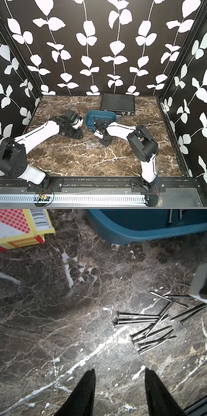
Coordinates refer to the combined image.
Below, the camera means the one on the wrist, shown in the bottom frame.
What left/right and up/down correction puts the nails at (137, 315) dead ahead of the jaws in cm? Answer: 2.5 centimetres to the right, then 0.1 centimetres up
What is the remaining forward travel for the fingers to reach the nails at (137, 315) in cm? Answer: 9.1 centimetres
